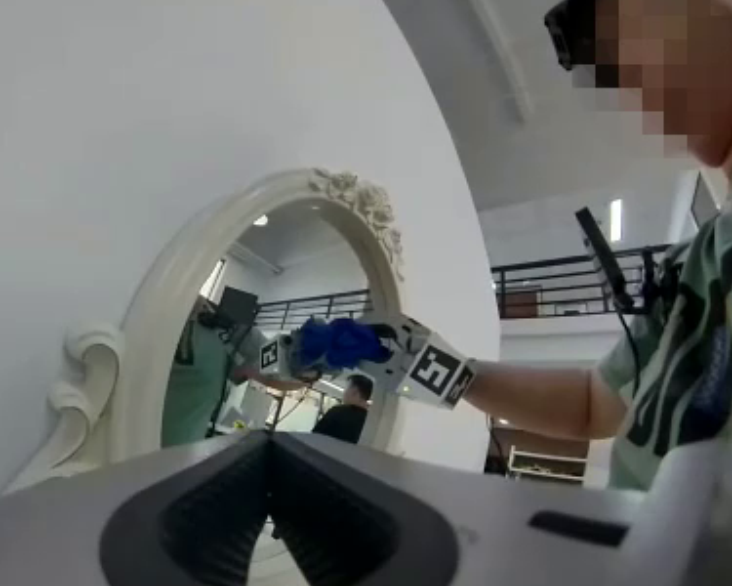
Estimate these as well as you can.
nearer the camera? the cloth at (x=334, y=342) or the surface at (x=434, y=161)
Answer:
the cloth at (x=334, y=342)
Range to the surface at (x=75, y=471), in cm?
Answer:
15.1 cm
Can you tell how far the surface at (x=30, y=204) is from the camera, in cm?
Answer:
15.4 cm
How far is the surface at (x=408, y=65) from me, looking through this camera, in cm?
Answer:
116.0 cm
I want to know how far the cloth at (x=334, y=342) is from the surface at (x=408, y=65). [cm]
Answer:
131.1 cm
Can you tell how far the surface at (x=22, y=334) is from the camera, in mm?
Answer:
147 mm
